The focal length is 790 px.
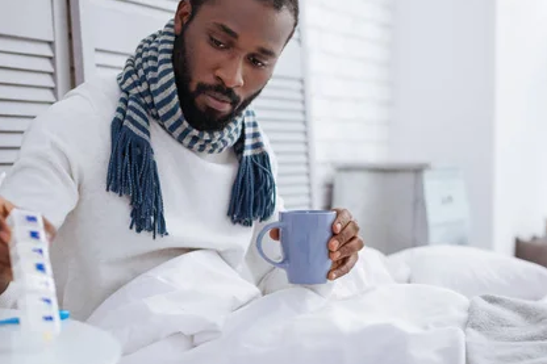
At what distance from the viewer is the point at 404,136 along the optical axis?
3709 millimetres

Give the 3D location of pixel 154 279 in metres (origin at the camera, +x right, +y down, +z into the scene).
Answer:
(-0.18, 0.15, 1.19)

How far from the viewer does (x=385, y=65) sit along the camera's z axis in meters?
3.65

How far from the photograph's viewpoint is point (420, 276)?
2.22 meters

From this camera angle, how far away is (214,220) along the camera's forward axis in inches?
55.0

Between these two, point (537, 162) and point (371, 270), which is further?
point (537, 162)

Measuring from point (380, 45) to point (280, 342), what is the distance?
8.80ft

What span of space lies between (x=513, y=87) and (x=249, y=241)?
253 centimetres

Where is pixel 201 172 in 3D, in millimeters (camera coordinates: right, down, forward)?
(-125, -16, 1379)

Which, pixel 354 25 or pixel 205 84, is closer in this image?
pixel 205 84

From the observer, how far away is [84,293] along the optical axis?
1256 millimetres

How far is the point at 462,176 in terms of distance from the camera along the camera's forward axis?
3279 mm

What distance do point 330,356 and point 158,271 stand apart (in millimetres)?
322

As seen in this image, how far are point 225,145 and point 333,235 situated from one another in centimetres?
28

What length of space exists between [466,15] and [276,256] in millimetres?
2376

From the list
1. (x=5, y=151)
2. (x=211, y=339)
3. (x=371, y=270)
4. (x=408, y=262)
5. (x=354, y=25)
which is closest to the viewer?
(x=211, y=339)

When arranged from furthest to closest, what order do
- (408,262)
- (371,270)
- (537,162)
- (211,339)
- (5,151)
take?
1. (537,162)
2. (408,262)
3. (371,270)
4. (5,151)
5. (211,339)

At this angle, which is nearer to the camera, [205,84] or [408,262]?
[205,84]

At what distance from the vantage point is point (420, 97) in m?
3.66

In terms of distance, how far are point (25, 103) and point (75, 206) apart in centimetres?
43

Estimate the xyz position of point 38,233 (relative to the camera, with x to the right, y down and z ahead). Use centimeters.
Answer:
(-23, 5, 80)

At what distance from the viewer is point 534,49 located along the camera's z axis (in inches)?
151

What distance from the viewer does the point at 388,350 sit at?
3.41 feet
